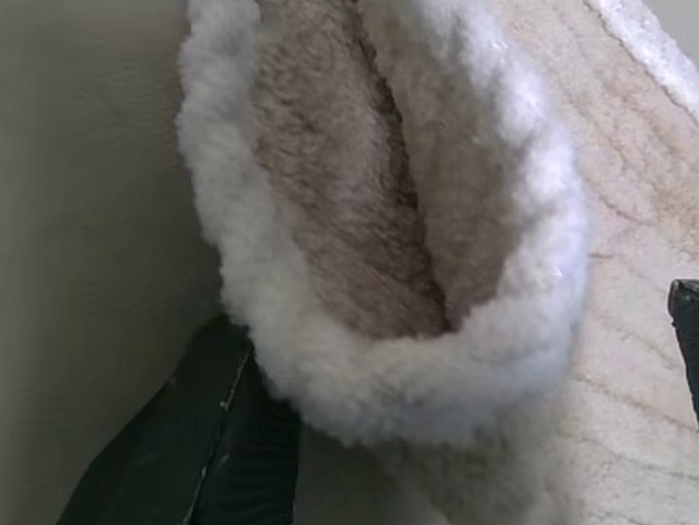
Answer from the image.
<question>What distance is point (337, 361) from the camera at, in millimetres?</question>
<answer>~70 mm</answer>
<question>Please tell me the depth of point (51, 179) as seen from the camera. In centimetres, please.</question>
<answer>~8.4 cm</answer>
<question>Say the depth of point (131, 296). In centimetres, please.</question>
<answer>~8.4 cm</answer>
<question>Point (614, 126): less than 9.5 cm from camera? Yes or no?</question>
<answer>no</answer>
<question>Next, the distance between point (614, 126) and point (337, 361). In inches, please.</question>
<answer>~3.7 in</answer>
